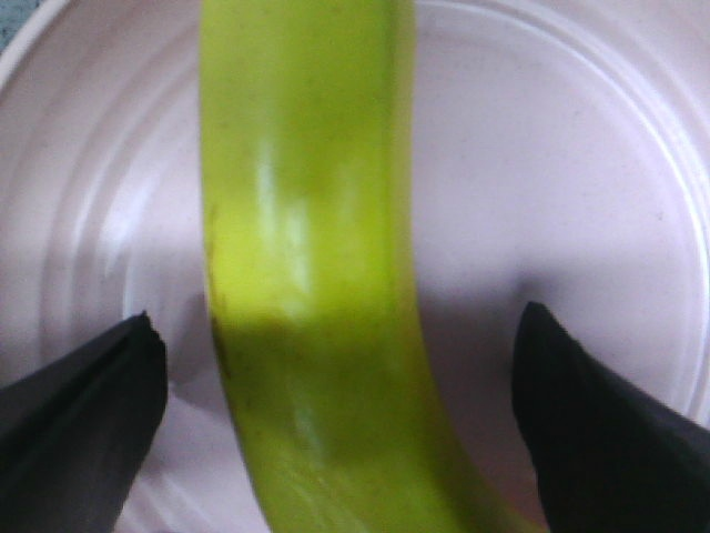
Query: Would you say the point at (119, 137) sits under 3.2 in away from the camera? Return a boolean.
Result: false
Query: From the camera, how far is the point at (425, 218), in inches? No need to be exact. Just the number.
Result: 5
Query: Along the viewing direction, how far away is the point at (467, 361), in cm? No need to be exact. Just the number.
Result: 13
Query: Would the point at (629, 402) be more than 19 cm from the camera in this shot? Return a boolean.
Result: false
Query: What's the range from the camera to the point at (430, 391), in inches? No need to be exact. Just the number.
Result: 4
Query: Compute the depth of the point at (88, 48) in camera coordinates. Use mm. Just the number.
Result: 106
